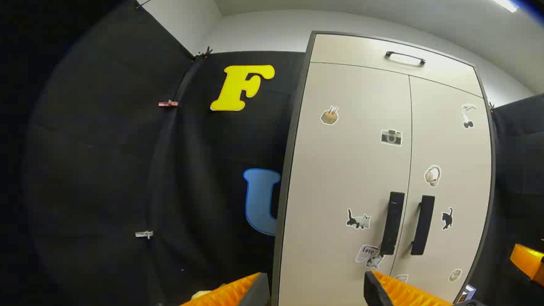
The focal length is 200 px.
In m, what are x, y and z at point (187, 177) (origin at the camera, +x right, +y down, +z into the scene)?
(-0.397, 0.112, 0.866)

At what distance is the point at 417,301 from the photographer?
0.189 feet

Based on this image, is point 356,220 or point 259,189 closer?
point 356,220

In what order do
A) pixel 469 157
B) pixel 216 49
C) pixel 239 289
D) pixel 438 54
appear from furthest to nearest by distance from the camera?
pixel 216 49, pixel 438 54, pixel 469 157, pixel 239 289

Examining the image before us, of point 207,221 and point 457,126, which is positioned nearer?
point 457,126

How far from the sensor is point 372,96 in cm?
39.8

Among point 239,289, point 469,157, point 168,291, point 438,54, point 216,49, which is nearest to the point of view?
point 239,289

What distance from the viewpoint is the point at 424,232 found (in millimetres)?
272

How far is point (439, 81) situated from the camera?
0.362 meters

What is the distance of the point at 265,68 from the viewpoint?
952 millimetres

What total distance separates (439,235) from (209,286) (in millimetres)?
1044

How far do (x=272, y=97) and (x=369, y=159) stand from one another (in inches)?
25.63

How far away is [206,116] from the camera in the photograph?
0.929m

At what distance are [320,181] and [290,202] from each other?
0.262 feet

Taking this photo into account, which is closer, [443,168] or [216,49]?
[443,168]

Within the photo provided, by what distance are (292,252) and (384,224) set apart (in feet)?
0.688

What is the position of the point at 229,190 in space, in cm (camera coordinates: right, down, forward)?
(-19.0, 17.7, 84.2)

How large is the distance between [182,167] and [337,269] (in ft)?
2.635

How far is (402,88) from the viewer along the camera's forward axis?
15.10 inches

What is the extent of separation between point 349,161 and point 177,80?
1012 mm

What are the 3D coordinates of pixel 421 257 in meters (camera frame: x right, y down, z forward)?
(0.317, 0.251, 0.283)

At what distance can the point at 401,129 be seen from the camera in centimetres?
36.3

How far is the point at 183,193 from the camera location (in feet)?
2.830
